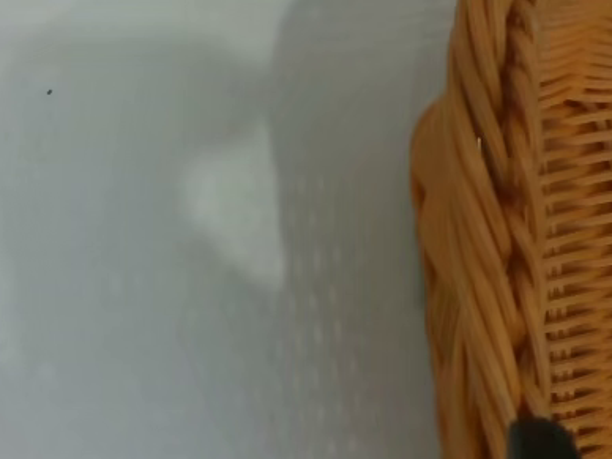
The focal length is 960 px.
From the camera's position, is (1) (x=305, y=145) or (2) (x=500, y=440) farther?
(1) (x=305, y=145)

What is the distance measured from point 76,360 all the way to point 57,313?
12 millimetres

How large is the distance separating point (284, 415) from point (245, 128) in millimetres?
75

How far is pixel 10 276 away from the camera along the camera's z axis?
23.4 cm

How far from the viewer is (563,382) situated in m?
0.251

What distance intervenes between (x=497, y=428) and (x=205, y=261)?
10.7 cm

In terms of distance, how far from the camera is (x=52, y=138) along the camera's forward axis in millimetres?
235

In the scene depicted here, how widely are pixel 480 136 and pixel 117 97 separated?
0.363 ft

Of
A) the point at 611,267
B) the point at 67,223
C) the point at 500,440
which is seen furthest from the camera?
the point at 611,267

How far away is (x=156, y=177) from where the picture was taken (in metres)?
0.241

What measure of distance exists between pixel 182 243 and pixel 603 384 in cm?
11.7

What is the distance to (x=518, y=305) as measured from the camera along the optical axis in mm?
162

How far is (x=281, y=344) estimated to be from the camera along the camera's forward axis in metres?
0.250

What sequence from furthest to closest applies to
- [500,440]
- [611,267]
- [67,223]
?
[611,267] → [67,223] → [500,440]

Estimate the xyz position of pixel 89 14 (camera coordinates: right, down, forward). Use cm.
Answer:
(-5.1, -5.0, 23.6)

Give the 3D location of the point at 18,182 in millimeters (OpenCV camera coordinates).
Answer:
(-67, -11, 233)

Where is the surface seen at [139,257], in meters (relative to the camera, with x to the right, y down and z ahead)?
(-0.040, 0.007, 0.241)

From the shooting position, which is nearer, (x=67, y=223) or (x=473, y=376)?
(x=473, y=376)

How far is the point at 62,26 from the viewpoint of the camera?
0.235 meters

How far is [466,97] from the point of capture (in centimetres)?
15.7

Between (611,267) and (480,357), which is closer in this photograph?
(480,357)

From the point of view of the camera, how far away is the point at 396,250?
10.10 inches

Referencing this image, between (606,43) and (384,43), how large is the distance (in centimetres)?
5.7
